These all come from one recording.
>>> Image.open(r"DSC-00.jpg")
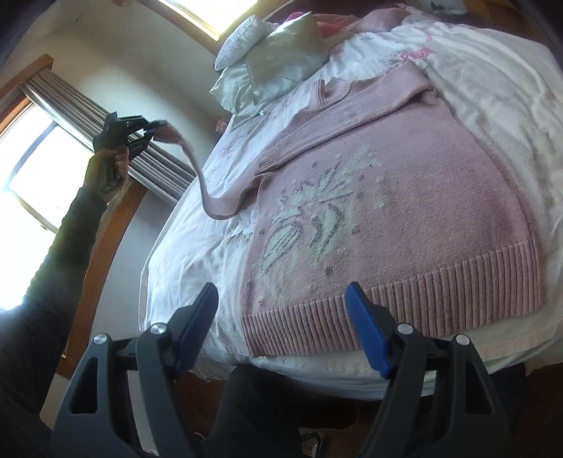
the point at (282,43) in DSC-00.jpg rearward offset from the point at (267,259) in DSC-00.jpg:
40.3 cm.
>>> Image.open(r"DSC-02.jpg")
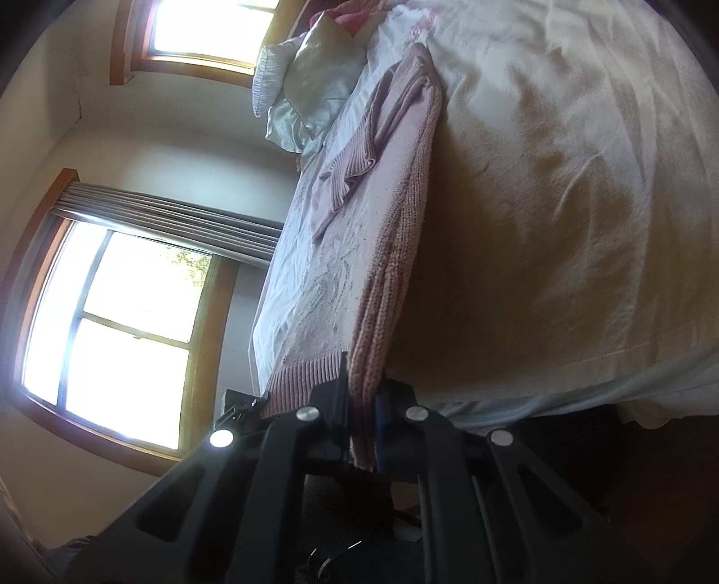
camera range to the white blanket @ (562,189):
14.6 cm.
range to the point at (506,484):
4.8 cm.
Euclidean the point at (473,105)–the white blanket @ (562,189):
14.9 cm.
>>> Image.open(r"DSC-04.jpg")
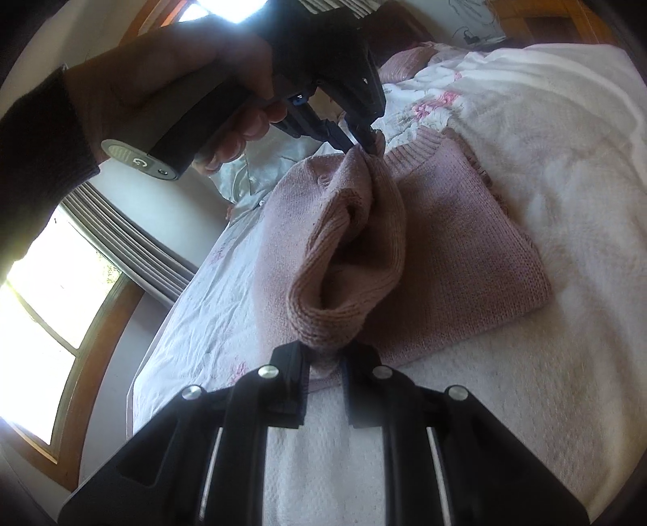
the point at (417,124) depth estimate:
32.9 cm.
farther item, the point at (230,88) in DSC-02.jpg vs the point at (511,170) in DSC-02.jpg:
The point at (230,88) in DSC-02.jpg.
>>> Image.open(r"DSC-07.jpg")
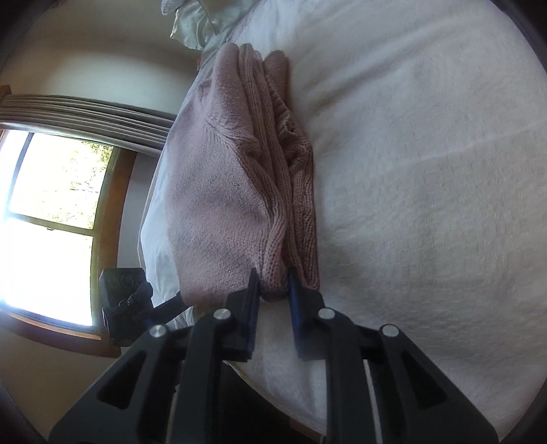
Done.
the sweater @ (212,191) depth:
15.7 cm.
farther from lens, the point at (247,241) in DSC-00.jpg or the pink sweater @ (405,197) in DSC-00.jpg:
The point at (247,241) in DSC-00.jpg.
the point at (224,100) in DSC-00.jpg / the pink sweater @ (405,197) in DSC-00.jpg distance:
124.5 cm.
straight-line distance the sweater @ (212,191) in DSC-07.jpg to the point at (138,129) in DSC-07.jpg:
140.4 cm.
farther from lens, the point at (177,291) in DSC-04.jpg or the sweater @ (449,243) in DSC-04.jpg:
The point at (177,291) in DSC-04.jpg.
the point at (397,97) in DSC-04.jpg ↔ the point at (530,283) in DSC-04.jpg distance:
71.7 cm.
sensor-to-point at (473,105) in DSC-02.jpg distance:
22.3 cm.
